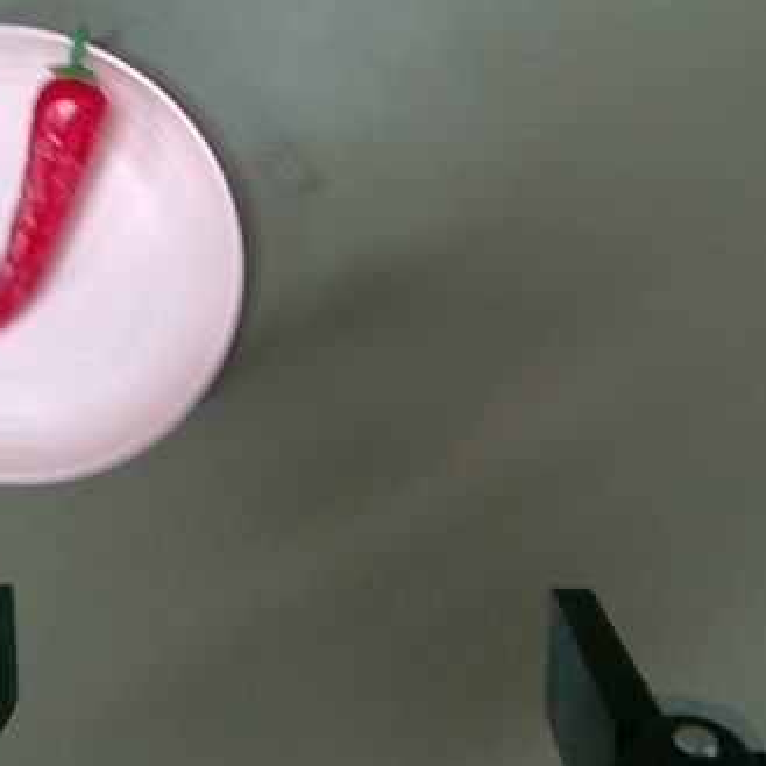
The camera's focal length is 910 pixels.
**Swiping the red chili pepper located at (x=68, y=103) toward the gripper: right or left, from the camera's view?**
Right.

**Does the red chili pepper located at (x=68, y=103) lie within pixel columns 0 to width / 2?**
Yes.

